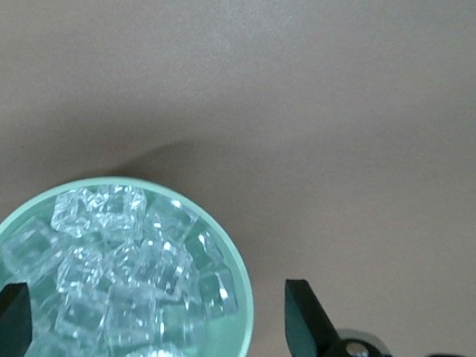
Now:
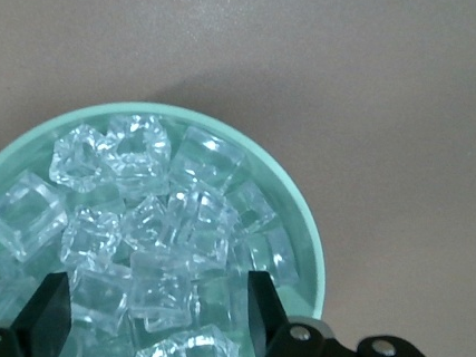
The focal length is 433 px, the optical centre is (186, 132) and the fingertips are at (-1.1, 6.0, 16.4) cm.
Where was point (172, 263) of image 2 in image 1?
[140, 295]
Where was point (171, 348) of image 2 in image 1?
out of view
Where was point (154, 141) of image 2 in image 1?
[131, 201]
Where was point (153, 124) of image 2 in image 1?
[131, 189]
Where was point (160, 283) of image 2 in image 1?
[131, 309]
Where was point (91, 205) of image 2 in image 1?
[82, 245]
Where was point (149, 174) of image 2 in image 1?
[126, 227]
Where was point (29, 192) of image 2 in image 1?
[35, 233]
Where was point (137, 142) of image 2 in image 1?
[118, 202]
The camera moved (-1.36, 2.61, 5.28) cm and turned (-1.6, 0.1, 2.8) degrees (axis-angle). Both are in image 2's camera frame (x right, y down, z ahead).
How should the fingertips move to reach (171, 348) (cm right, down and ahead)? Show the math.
Same point in image 1: out of view, so can't triangulate
Depth by eye: about 17.3 cm
Right of the camera = (x - centre x) * depth / focal length = (171 - 186) * 17.3 / 433 = -0.6 cm
Down from the camera = (y - centre y) * depth / focal length = (348 - 132) * 17.3 / 433 = 8.6 cm
From the fingertips = (right, down, depth) - fingertips = (-0.6, 8.6, 17.3) - (-1.1, 6.0, 16.4) = (0.5, 2.6, 0.9) cm
Would closing now pinch that exact spot? no
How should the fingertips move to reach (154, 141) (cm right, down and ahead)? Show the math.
Same point in image 1: (131, 201)
Lens distortion: small
Without the rotation = (131, 201) rotated by (1.6, -0.1, -2.8) degrees = (134, 191)
Disparity in y = 191 - 141 = 50 px
Pixels from centre = 191 - 132 = 59 px
Depth = (focal length * move down - pixels from centre * move ahead) / disparity = (433 * 2.61 - 59 * 5.28) / 50 = (1130.13 - 311.52) / 50 = 818.61 / 50 = 16.4 cm
Right of the camera = (x - centre x) * depth / focal length = (154 - 186) * 16.4 / 433 = -1.2 cm
Down from the camera = (y - centre y) * depth / focal length = (141 - 132) * 16.4 / 433 = 0.3 cm
From the fingertips = (right, down, depth) - fingertips = (-1.2, 0.3, 16.4) - (-1.1, 6.0, 16.4) = (-0.1, -5.7, 0.0) cm
Would closing now pinch that exact spot? no
